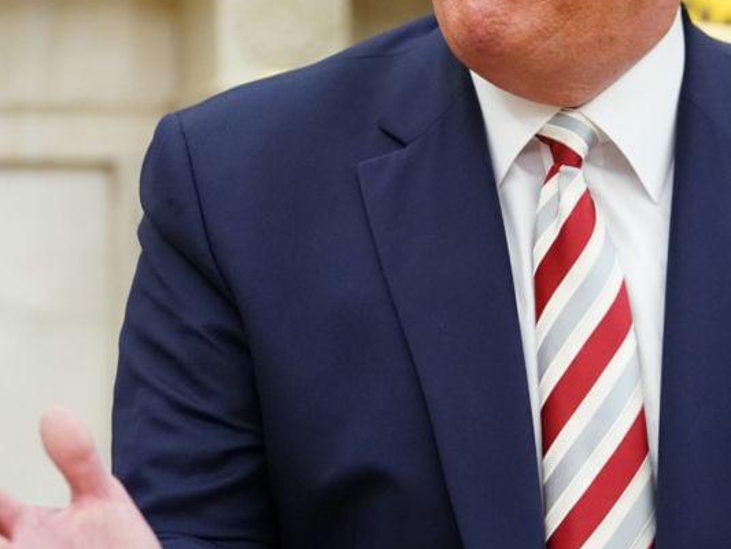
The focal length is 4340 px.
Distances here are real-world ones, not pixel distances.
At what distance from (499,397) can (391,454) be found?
10 cm

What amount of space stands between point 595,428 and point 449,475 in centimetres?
16

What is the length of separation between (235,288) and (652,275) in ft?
1.18

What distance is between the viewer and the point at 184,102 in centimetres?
754

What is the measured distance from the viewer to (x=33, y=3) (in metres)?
7.52

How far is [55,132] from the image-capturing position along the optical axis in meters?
7.55

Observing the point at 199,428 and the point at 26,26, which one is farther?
the point at 26,26

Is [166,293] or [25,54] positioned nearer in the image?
[166,293]

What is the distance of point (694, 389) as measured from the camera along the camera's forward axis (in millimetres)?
3564

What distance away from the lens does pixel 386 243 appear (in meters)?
3.69

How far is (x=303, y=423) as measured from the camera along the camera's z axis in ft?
11.8

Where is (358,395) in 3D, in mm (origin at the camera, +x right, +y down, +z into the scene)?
(-6, 101, 3598)

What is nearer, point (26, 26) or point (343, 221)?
point (343, 221)

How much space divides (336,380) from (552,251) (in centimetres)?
22

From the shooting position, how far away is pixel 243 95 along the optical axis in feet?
13.0

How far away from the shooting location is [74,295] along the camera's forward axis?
301 inches

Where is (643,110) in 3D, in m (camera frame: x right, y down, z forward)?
(0.25, -0.14, 3.83)

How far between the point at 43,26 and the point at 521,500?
4143mm

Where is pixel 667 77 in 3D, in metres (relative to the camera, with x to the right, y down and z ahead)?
(0.27, -0.18, 3.90)

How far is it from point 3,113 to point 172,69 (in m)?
0.33

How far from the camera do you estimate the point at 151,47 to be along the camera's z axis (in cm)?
762
